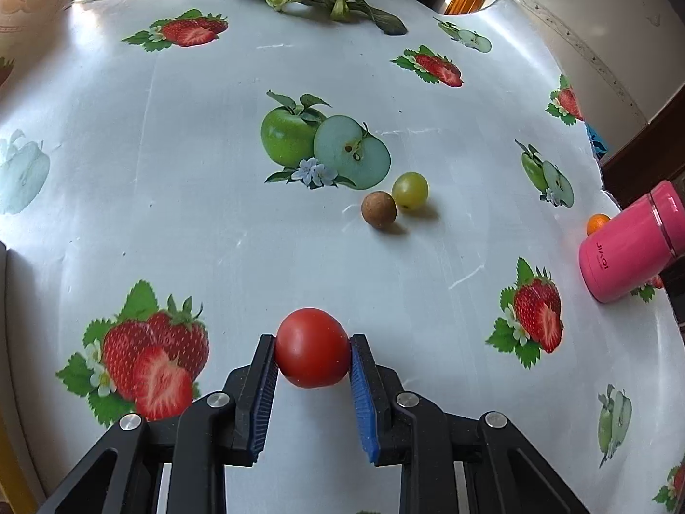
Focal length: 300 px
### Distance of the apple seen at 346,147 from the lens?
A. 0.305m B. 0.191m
B. 0.191m

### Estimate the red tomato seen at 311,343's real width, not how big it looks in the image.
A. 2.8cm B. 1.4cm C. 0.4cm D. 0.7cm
A. 2.8cm

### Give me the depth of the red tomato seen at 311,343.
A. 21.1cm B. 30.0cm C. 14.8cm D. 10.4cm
D. 10.4cm

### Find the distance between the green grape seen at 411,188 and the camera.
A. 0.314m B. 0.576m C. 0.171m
C. 0.171m

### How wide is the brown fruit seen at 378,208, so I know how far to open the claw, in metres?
0.020m.

